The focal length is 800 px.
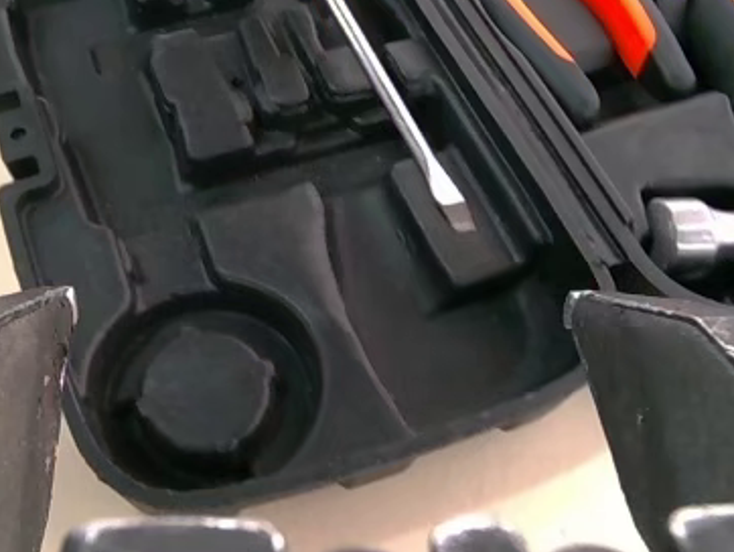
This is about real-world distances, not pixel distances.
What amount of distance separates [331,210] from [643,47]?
11.3 cm

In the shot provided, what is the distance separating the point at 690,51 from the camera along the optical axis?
274mm

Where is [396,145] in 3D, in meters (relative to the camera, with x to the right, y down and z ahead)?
(0.009, -0.041, 0.255)

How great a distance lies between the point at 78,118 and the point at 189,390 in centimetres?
11.1

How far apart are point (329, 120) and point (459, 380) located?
9.1 centimetres

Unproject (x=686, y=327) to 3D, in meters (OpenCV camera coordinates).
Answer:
(0.030, 0.005, 0.081)

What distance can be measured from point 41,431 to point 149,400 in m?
0.11

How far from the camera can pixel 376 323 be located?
22.0 cm

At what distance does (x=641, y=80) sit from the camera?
0.27 m

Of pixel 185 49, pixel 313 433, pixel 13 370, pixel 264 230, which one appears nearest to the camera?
pixel 13 370

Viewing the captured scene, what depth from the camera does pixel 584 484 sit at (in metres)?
0.21

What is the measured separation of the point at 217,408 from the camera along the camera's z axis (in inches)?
7.66

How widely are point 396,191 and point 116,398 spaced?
0.330 feet

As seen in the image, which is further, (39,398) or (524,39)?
(524,39)

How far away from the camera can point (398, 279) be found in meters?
0.23

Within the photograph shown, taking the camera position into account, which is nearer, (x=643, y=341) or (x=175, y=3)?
(x=643, y=341)

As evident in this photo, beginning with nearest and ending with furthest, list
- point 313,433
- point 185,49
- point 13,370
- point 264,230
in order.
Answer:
point 13,370 < point 313,433 < point 264,230 < point 185,49

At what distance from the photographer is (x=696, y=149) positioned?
244 millimetres

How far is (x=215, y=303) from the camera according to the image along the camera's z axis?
0.21 m

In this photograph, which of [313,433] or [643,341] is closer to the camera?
[643,341]

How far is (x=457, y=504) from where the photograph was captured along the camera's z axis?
8.14 inches

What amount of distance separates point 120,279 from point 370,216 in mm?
75

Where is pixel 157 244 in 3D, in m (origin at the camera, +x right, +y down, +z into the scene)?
(-0.058, -0.009, 0.221)
